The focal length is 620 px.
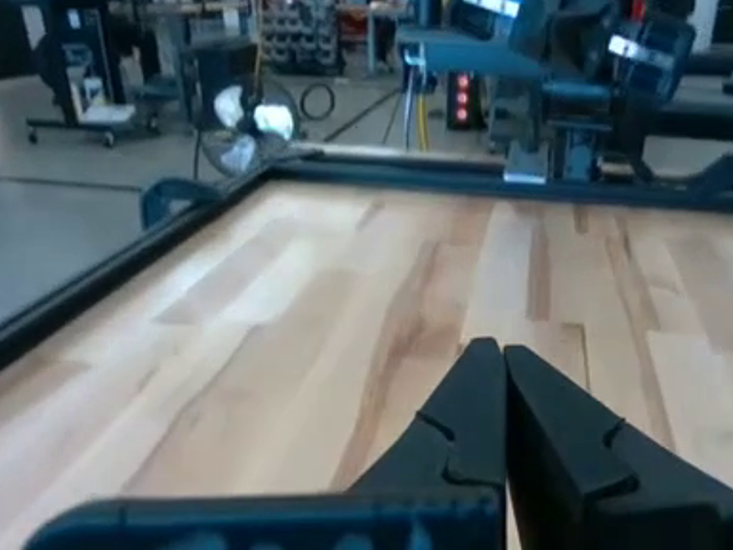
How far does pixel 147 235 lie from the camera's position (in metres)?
0.58

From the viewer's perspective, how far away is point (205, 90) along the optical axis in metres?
3.70

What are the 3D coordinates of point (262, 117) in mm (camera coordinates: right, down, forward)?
(-521, -812, 3266)

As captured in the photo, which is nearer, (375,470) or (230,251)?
(375,470)

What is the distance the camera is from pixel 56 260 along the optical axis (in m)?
2.56

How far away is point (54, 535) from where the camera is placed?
39 mm

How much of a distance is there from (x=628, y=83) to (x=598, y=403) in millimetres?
443

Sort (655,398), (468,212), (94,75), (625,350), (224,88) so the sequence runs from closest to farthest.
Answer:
(655,398)
(625,350)
(468,212)
(224,88)
(94,75)

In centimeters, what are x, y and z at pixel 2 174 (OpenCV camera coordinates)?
(-194.1, -54.5, 360.6)

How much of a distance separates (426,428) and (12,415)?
0.37 meters

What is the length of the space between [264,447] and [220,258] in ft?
0.86

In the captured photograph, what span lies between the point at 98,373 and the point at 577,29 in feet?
1.31

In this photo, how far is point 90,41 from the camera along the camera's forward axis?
403.8 cm

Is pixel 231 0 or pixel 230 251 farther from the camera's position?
pixel 231 0

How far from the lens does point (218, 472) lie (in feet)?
1.07

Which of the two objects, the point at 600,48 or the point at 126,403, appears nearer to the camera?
the point at 126,403

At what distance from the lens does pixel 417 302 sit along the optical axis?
1.578ft

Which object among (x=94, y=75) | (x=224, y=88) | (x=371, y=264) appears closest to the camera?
(x=371, y=264)

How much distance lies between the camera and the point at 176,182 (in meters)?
0.65

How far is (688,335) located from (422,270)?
220mm

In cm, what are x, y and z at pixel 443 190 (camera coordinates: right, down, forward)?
(9.2, -10.0, 71.9)

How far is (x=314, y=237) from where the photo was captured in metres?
0.60

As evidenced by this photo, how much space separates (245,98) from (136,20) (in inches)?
59.63
